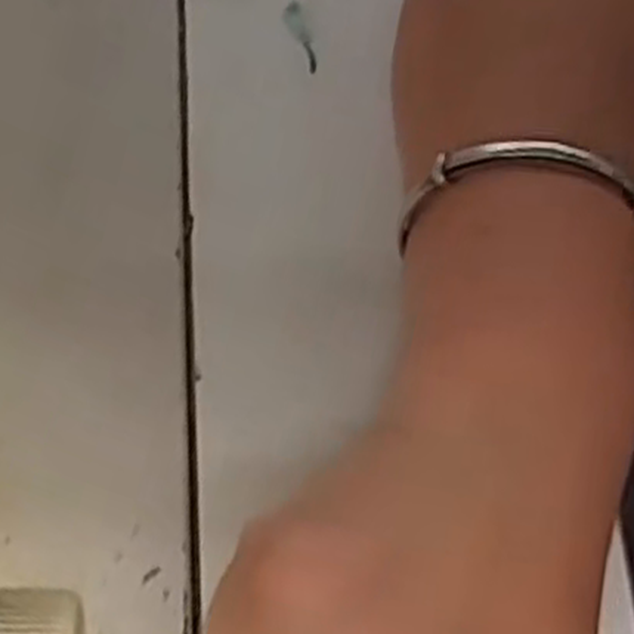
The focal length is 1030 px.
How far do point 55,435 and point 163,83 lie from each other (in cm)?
11.8

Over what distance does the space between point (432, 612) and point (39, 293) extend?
0.160 metres

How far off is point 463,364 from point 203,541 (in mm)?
89

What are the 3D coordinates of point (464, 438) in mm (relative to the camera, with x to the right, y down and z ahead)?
(30, 25, 220)

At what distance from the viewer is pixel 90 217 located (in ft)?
1.019

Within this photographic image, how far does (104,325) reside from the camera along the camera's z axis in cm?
29.7

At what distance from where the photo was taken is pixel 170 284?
0.988ft

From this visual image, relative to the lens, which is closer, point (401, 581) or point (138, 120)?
point (401, 581)

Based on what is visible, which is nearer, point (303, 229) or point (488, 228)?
point (488, 228)

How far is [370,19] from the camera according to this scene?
0.343 metres

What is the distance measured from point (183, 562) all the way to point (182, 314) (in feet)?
0.237

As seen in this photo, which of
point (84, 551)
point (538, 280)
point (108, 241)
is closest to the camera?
point (538, 280)

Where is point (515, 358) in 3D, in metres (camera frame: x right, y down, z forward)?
(0.041, 0.009, 0.226)

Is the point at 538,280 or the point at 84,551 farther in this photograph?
the point at 84,551

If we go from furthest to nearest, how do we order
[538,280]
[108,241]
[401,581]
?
[108,241] → [538,280] → [401,581]

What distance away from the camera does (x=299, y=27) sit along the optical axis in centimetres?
33.5

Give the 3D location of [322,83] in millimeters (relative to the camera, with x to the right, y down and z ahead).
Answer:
(1, -73, 326)

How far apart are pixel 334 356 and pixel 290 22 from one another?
0.374 feet

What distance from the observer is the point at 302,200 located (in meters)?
0.314

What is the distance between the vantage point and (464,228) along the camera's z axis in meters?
0.250

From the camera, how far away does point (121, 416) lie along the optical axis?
11.16 inches

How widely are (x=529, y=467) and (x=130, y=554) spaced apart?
0.109 m

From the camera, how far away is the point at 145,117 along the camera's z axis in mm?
321
